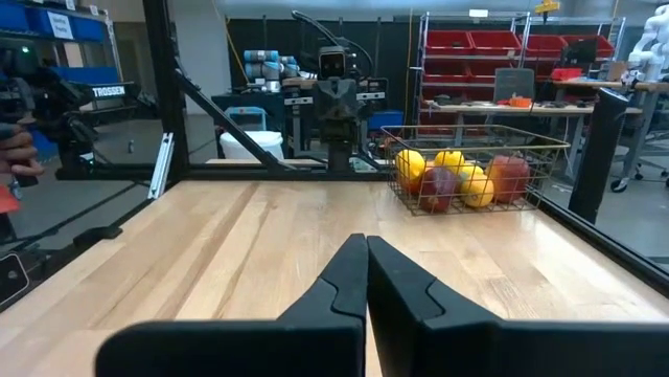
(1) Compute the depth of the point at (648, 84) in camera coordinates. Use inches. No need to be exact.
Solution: 112 in.
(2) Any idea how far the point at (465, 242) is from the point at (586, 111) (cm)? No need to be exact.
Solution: 334 cm.
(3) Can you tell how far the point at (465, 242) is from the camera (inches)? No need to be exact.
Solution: 20 in.
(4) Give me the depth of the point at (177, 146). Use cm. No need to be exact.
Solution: 74 cm.
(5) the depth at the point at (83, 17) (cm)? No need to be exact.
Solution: 399 cm.
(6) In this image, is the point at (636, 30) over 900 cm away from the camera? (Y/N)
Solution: N.
